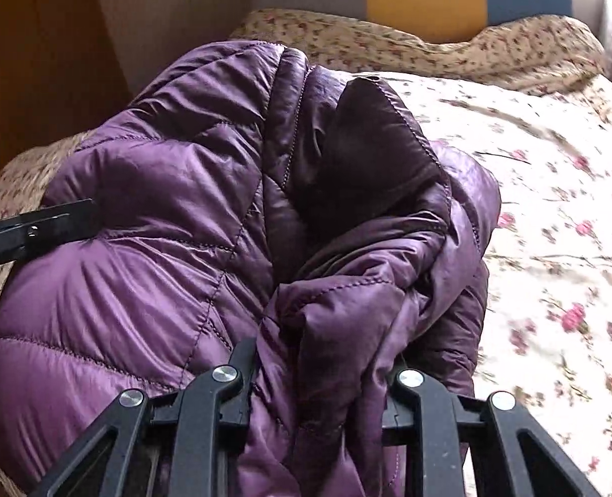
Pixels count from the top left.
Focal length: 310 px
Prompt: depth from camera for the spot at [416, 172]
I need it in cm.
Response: 9.7 cm

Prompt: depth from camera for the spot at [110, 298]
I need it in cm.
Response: 8.4 cm

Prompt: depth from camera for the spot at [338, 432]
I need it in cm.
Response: 6.6 cm

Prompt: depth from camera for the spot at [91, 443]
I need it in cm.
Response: 4.0 cm

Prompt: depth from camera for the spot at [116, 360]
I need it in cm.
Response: 7.6 cm

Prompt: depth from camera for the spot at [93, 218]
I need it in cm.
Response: 10.6 cm

